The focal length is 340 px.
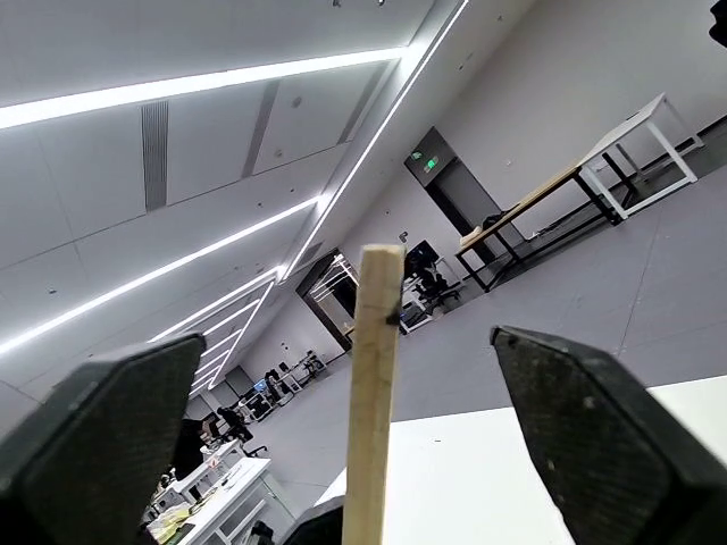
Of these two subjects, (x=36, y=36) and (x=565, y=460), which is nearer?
(x=565, y=460)

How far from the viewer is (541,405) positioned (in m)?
0.076

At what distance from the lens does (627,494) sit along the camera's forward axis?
2.19 inches

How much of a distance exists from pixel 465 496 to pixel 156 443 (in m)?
0.481

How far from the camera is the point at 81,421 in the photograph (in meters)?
0.052

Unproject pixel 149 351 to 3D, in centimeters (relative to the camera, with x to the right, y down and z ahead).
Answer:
(-4.3, 1.1, 7.1)

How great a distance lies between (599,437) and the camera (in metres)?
0.060

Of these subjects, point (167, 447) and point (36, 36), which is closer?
point (167, 447)

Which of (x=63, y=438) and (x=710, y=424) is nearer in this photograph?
(x=63, y=438)

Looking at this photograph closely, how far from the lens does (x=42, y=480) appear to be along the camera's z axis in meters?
0.045

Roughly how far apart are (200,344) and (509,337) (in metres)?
0.081

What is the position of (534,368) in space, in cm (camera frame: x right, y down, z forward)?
(4.0, 1.6, 7.8)

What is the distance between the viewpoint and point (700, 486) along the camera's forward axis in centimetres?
4.6

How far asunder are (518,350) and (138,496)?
0.087m

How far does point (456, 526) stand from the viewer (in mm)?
423

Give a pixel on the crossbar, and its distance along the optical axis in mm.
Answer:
[373,386], 88 mm

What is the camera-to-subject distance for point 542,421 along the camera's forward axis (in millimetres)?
75

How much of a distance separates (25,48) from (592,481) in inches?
89.41
